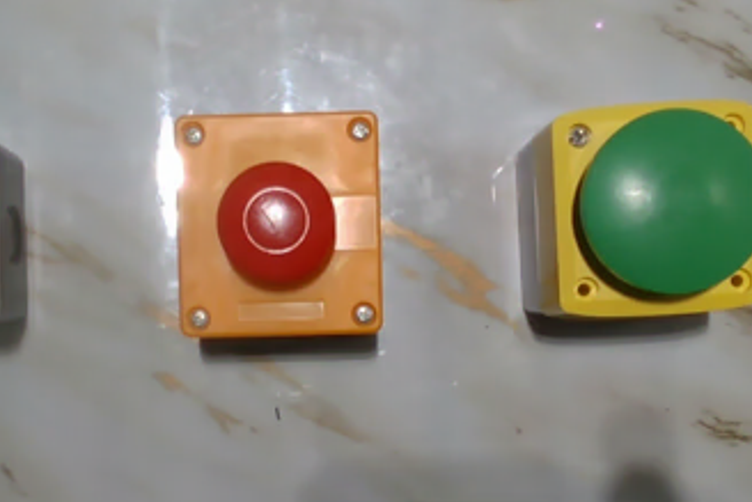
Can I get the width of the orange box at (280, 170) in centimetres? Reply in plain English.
7.1 cm or so.
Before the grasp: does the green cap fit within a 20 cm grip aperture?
yes
